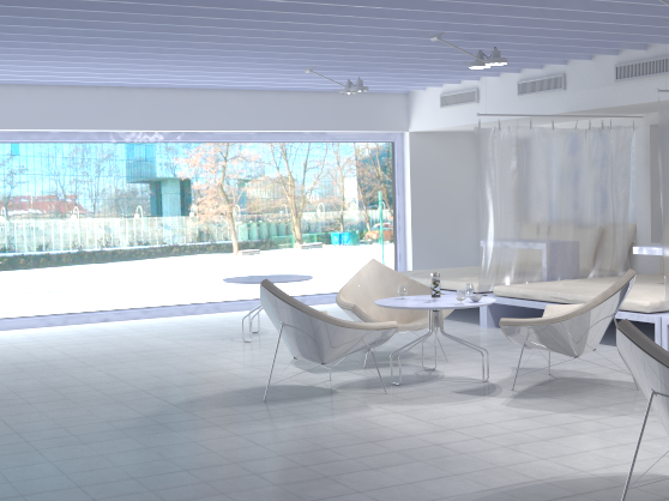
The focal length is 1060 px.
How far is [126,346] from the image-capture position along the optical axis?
30.3 ft

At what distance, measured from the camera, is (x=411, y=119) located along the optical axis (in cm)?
1264

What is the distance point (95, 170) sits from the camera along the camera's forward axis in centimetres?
1272

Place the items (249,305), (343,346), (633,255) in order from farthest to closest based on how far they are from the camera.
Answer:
(249,305) → (633,255) → (343,346)

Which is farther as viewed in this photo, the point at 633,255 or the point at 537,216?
the point at 633,255

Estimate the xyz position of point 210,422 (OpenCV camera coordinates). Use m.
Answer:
(-0.70, 0.98, 6.03)

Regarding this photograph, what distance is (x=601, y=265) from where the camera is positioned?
10.5 metres

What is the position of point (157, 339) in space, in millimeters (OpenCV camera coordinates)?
(-1608, 812, 9653)

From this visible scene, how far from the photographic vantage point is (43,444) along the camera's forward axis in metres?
5.60

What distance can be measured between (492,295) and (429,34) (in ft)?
9.04

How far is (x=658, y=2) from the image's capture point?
6968mm

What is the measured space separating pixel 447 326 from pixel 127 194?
15.8 feet

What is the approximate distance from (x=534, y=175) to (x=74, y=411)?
5323 millimetres

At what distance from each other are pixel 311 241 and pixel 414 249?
1842mm

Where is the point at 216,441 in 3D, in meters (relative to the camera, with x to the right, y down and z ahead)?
(-0.62, 1.00, 5.55)

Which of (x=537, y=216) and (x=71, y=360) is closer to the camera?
(x=71, y=360)

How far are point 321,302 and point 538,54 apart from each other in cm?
417

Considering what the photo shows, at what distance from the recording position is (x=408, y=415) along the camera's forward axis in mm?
6077

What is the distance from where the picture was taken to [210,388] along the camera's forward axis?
7087 mm

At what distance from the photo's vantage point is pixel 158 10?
681 cm

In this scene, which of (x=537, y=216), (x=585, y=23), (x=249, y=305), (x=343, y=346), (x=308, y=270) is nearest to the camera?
(x=343, y=346)

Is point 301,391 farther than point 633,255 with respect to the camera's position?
No

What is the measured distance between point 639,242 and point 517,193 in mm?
1702
